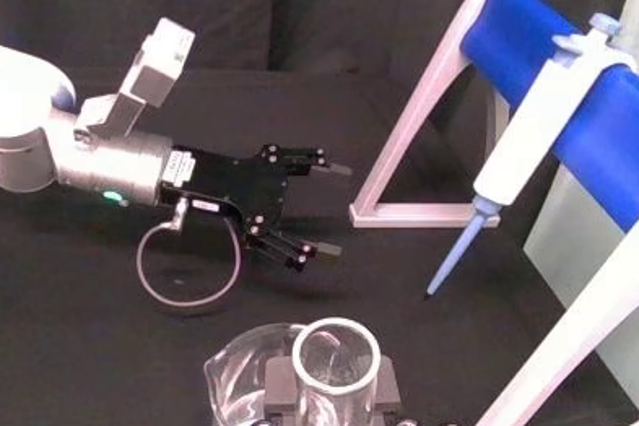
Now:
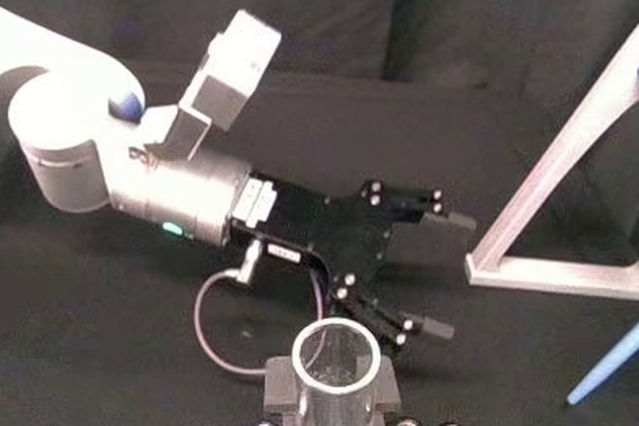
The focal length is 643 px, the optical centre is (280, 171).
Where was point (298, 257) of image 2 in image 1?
[217, 207]
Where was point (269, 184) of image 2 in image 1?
[188, 153]
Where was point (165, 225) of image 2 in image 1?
[105, 193]
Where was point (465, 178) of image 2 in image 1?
[344, 142]
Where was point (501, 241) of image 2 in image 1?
[375, 189]
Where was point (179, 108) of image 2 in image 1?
[119, 94]
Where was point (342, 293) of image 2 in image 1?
[254, 230]
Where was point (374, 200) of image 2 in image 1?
[272, 159]
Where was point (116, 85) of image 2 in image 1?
[52, 83]
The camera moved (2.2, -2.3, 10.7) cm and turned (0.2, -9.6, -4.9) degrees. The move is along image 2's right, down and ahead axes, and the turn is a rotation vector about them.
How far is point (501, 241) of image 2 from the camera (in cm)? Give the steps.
Same point in image 1: (375, 189)
Lens distortion: small
With the camera's turn undone = (375, 189) rotated by (-0.2, 9.6, 4.9) degrees = (487, 205)
Parallax in y = 205 − 241 = -36 px
Pixels from centre = 205 − 171 = 34 px
Depth = (focal length × move down − pixels from centre × move ahead) / parallax = (643 × (-2.3) − 34 × 10.7) / (-36) = (-1478.9 − 363.8) / (-36) = -1842.7 / (-36) = 51.2 cm
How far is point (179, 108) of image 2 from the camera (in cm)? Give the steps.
Same point in image 1: (119, 94)
Lens distortion: small
With the camera's turn undone = (119, 94) rotated by (-0.2, 9.6, 4.9) degrees = (237, 90)
Parallax in x = 237 − 179 = 58 px
Pixels from centre = 237 − 280 = -43 px
Depth = (focal length × move right − pixels from centre × move ahead) / parallax = (643 × 2.2 − (-43) × 10.7) / 58 = (1414.6 − (-460.1)) / 58 = 1874.7 / 58 = 32.3 cm
